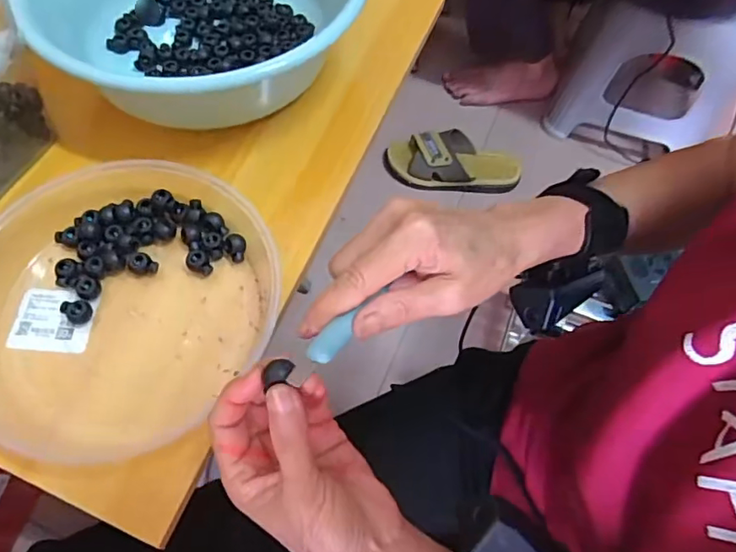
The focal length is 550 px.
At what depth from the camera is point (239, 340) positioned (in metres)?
0.402

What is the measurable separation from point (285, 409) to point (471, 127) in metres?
1.101

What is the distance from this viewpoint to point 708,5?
0.902 metres

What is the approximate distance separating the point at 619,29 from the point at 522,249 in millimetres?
911

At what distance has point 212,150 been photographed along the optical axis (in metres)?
0.487

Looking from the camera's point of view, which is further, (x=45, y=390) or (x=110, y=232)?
(x=110, y=232)

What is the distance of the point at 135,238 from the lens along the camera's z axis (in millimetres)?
426

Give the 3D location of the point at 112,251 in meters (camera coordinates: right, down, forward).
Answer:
(-0.197, -0.018, 0.409)

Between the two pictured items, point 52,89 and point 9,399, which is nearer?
point 9,399

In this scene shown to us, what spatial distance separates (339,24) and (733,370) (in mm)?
351

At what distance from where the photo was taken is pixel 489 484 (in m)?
0.439

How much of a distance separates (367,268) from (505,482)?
25.0cm

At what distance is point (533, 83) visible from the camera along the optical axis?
4.022 ft

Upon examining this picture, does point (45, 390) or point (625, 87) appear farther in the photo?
point (625, 87)

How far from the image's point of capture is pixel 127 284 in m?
0.421

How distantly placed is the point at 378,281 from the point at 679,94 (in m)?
1.335

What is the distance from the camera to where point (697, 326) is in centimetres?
26.2

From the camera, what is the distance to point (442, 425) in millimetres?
467

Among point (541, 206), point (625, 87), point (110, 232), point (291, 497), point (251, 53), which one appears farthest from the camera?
point (625, 87)

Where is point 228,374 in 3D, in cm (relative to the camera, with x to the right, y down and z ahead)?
(-10.1, 7.1, 38.9)

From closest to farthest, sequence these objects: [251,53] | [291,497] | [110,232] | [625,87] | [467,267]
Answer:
[291,497]
[467,267]
[110,232]
[251,53]
[625,87]

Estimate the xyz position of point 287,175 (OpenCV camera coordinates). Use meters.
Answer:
(-0.075, -0.093, 0.499)

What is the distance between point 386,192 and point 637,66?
0.508 metres
